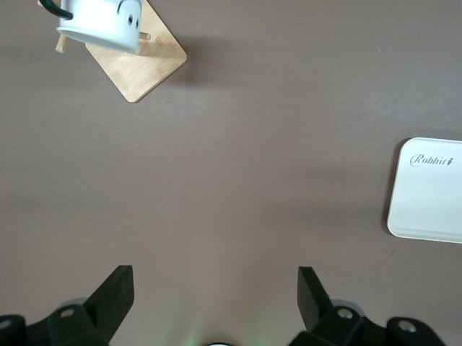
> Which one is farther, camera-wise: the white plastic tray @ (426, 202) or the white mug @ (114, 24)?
the white plastic tray
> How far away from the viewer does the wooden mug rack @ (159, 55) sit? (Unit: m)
0.58 metres
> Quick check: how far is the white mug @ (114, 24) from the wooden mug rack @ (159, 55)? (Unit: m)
0.28 metres
